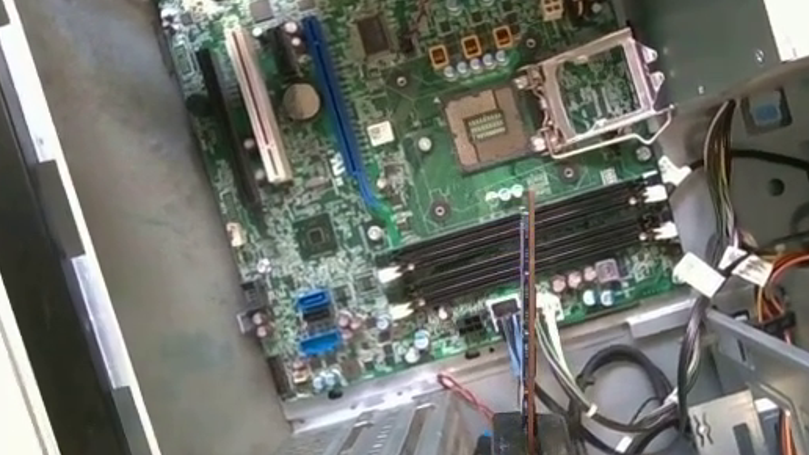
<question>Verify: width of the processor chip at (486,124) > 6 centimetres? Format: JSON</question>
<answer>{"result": false}</answer>
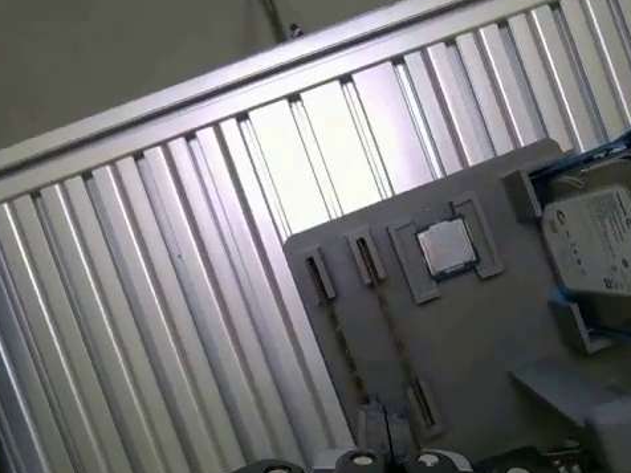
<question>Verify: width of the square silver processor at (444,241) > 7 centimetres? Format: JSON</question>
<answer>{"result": false}</answer>
